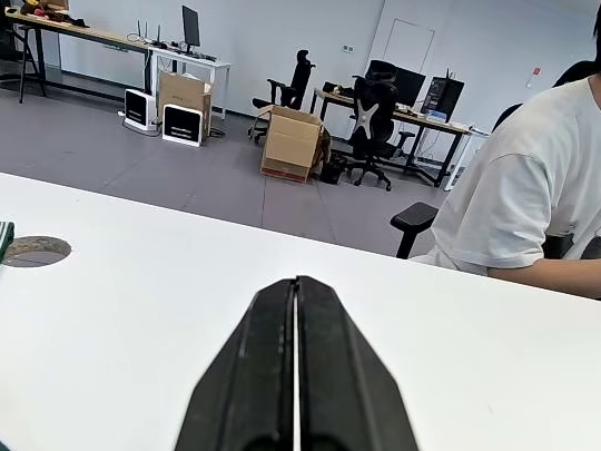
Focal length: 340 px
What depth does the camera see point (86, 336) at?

Point (86, 336) sits about 0.230 m away.

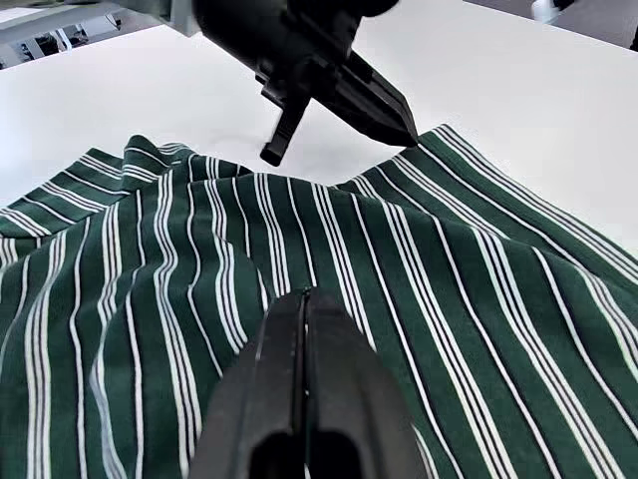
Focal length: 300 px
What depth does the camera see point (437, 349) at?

Point (437, 349) sits about 0.135 m away.

